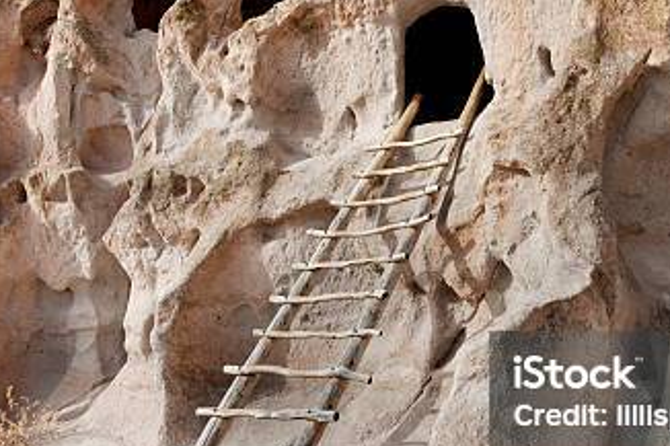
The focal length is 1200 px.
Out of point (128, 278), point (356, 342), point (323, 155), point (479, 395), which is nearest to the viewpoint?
point (479, 395)

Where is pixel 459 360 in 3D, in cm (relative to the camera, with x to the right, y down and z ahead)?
(46, 51, 446)

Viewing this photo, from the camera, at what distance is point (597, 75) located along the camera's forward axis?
451 centimetres

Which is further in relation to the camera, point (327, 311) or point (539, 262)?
point (327, 311)

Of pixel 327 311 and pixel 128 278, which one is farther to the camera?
pixel 128 278

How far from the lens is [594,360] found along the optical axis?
4195 millimetres

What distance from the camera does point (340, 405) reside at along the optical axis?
543cm

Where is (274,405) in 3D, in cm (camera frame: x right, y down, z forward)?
(-29, 87, 570)

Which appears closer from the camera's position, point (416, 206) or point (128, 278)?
point (416, 206)

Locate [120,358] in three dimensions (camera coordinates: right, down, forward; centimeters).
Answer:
(-130, 82, 733)

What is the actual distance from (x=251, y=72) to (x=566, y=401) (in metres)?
2.73

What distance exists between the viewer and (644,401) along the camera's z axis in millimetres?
4221

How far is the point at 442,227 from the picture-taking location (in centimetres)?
517

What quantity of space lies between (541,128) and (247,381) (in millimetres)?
1764

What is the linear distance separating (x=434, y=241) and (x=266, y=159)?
3.91 feet

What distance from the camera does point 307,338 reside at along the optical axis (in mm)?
5481

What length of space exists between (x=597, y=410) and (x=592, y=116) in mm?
1109

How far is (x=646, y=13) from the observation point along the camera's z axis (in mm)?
4451

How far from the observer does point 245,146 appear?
610cm

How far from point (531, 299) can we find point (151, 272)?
2916 millimetres

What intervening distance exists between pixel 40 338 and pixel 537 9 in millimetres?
4105

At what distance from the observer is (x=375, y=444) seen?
5.18 meters

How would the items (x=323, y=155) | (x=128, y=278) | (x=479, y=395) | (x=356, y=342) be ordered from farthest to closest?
(x=128, y=278)
(x=323, y=155)
(x=356, y=342)
(x=479, y=395)
